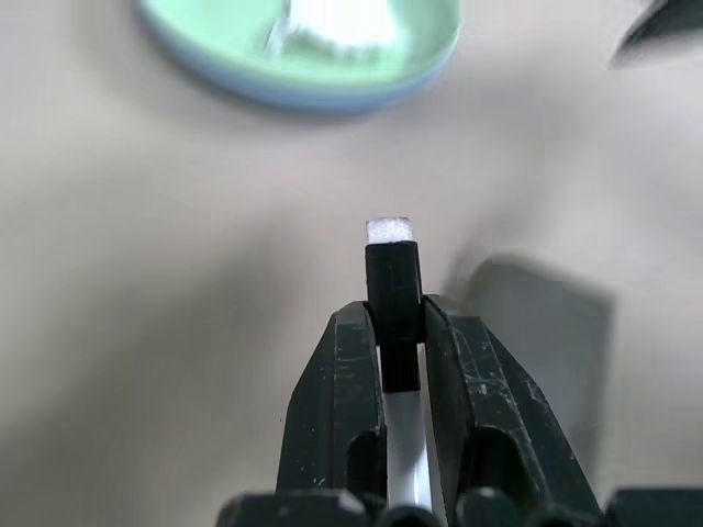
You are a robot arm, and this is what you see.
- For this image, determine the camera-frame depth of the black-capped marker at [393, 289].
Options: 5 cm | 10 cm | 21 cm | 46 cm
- 10 cm
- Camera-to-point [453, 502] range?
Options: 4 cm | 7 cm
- 7 cm
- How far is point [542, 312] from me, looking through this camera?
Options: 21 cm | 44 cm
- 21 cm
